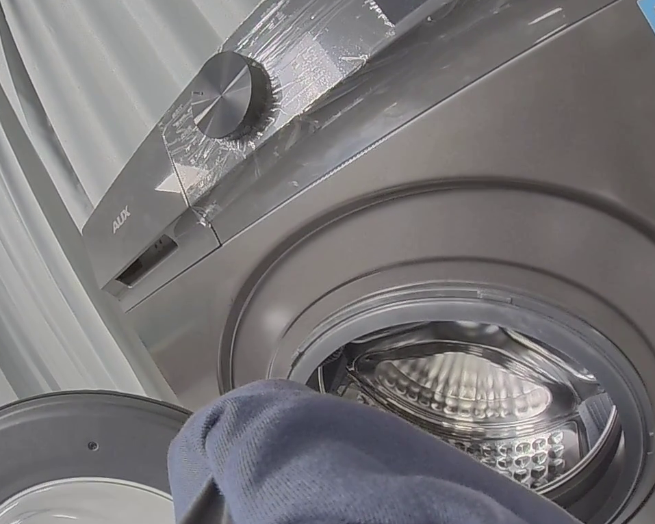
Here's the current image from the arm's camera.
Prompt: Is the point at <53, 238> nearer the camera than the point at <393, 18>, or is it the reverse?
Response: The point at <393, 18>.

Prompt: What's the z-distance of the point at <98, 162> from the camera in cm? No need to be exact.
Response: 103 centimetres.

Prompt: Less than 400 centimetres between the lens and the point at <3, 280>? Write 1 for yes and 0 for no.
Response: 1

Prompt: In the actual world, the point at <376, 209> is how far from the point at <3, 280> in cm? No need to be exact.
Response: 233 centimetres.

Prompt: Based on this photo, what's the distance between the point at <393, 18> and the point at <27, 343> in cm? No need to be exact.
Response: 256 centimetres.

